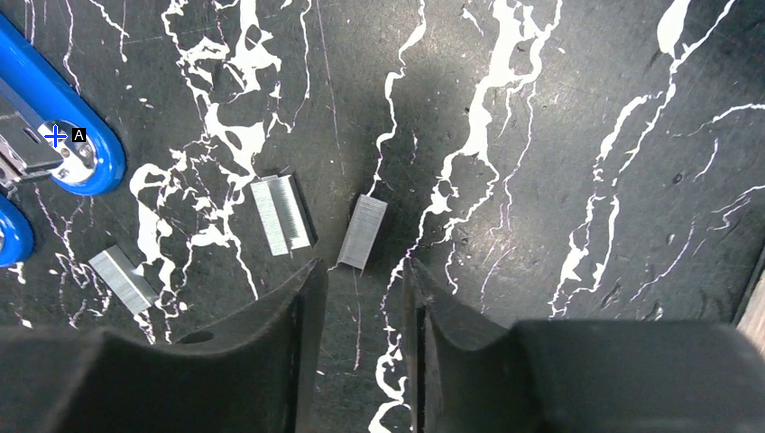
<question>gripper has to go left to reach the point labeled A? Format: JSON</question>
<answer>{"answer": true}</answer>
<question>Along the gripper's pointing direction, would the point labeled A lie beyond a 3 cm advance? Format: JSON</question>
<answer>{"answer": true}</answer>
